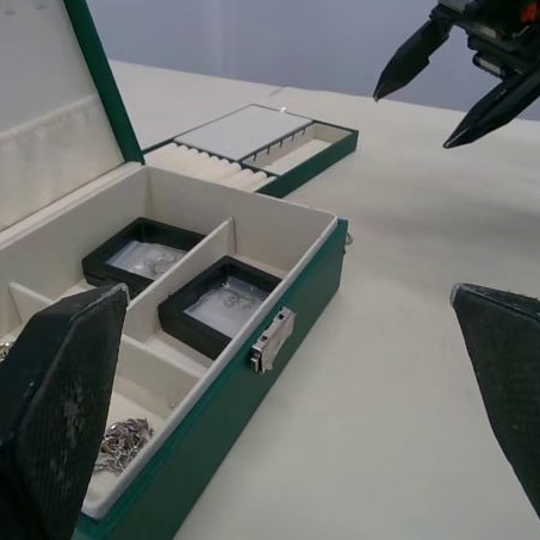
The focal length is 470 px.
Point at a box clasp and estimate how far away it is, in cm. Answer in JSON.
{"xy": [267, 346], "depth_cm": 21.8}
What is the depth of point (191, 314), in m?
0.289
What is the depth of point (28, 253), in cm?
28.3
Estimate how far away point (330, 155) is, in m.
0.503
